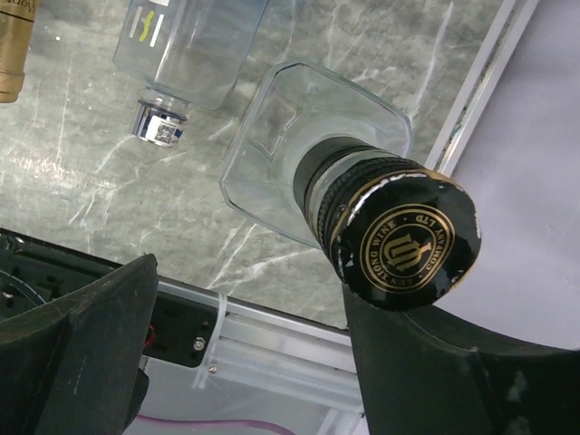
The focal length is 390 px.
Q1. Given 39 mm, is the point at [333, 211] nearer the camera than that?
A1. No.

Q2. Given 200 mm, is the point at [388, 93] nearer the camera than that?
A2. No.

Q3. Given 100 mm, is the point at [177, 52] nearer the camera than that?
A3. No.

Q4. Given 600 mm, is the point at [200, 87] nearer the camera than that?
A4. Yes.

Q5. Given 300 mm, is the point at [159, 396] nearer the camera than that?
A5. No.

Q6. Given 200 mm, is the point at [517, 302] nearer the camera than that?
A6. No.

